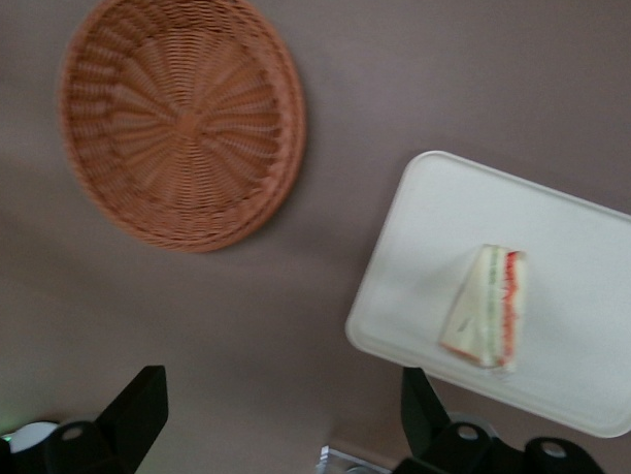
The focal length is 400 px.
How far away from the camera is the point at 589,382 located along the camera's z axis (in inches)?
19.16

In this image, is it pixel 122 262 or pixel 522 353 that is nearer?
pixel 522 353

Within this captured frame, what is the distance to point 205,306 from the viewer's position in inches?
21.45

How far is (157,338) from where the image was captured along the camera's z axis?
567 millimetres

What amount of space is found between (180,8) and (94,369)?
0.51 m

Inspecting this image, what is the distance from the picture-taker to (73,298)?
0.57 metres

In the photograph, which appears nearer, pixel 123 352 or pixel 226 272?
pixel 226 272

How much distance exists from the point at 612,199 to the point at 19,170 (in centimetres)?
74.4

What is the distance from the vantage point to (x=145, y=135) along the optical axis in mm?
499

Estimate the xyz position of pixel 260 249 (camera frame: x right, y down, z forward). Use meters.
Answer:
(-0.071, 0.016, 0.516)

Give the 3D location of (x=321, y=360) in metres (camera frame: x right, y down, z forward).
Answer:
(0.008, 0.167, 0.536)

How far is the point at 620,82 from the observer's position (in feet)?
1.38

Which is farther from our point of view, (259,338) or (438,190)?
(259,338)

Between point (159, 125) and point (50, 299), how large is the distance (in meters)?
0.31

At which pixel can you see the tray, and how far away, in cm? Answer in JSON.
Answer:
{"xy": [592, 250], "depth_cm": 45.6}

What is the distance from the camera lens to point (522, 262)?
1.538ft

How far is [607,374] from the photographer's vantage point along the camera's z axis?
0.48 m

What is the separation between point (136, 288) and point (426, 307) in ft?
1.29
